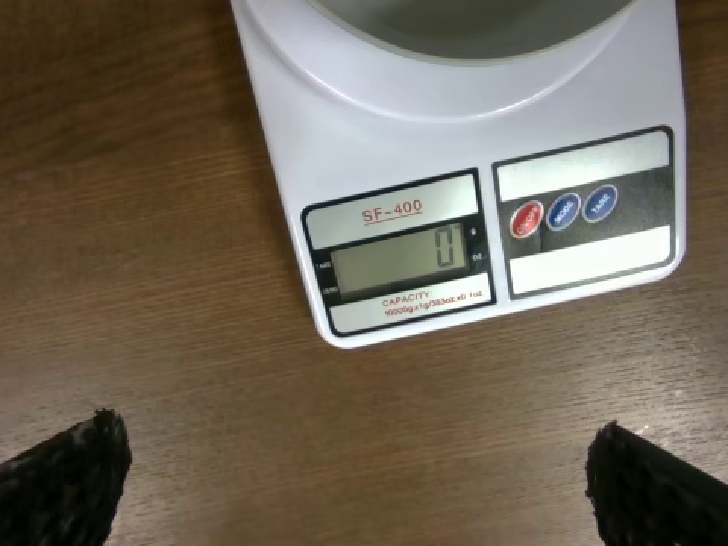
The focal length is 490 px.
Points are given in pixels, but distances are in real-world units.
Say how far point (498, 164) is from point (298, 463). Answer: Going straight from point (498, 164) to point (298, 463) covers 0.161m.
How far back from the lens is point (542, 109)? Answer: As far as I can tell, point (542, 109) is 0.177m from the camera.
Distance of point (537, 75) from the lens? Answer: Looking through the camera, point (537, 75) is about 0.169m away.
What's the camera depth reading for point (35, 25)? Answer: The distance from the camera to point (35, 25) is 0.195m.
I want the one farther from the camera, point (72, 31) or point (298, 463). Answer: Of point (72, 31) and point (298, 463), the more remote from the camera is point (298, 463).
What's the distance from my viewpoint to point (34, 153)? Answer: The z-distance from the camera to point (34, 153) is 0.205m.
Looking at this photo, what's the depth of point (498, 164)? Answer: From the viewpoint of this photo, point (498, 164) is 0.183m away.
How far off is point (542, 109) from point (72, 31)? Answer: Between point (72, 31) and point (542, 109), the distance is 0.186m.
